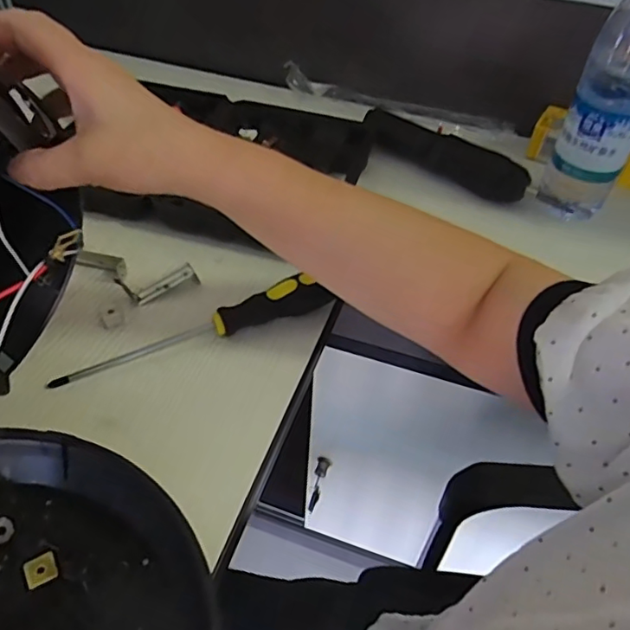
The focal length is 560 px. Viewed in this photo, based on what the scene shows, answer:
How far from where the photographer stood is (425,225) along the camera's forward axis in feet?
1.181

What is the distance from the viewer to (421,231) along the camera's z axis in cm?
35.6

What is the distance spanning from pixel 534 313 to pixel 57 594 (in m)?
0.303

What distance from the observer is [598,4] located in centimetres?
54.3

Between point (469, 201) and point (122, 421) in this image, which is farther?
point (469, 201)

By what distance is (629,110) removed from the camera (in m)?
0.455

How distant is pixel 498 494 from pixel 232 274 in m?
0.306

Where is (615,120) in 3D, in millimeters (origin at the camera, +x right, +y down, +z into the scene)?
(250, -161, 463)

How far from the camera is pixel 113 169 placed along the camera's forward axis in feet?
0.911

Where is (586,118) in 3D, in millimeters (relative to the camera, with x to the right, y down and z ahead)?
(229, -166, 470)

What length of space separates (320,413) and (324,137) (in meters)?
0.343

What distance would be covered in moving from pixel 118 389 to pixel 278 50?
0.523 metres

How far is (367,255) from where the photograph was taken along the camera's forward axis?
335 mm

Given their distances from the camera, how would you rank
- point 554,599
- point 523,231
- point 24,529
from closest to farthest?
point 554,599 → point 24,529 → point 523,231

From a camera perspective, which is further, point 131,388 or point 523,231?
point 523,231

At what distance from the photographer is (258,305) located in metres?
0.423

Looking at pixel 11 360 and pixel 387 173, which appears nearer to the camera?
pixel 11 360

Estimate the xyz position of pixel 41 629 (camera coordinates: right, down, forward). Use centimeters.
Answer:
(-13.6, 15.6, 27.6)

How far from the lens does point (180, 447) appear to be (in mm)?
363

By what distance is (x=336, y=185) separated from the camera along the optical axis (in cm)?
34.3

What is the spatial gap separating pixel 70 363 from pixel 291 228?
0.645 ft

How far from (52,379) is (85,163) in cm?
17.6

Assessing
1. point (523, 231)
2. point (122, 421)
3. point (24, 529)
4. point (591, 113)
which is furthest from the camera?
point (523, 231)
